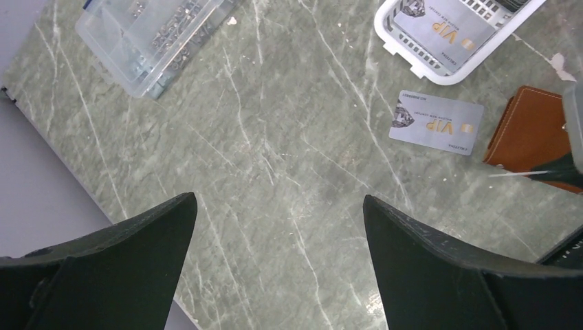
How far apart sideways are the gripper tips and the wallet at (529,147), and in what direction (mm)? Reply in plain English.
Answer:
Lining my fingers up with the wallet at (529,147) takes a sideways move of 234 mm to the right.
What side-to-side motion aligns the claw with the grey-white card at (436,122) (mm)? Reply in plain English.
Answer:
I need to move sideways to line up with the grey-white card at (436,122), and the move is 161 mm to the right.
Along the approach vector, what's the offset from the TCP to the grey-white card at (436,122) (mm)? Reply in plain English.
Answer:
Along the tool axis, the grey-white card at (436,122) sits beyond the tool tip by 159 mm.
